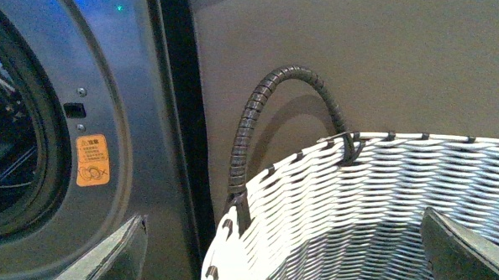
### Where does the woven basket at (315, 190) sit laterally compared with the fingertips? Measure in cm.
right: 5.7

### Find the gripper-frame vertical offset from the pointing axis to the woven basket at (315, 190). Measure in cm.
down: 13.3

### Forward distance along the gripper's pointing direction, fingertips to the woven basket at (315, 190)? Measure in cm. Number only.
18.4

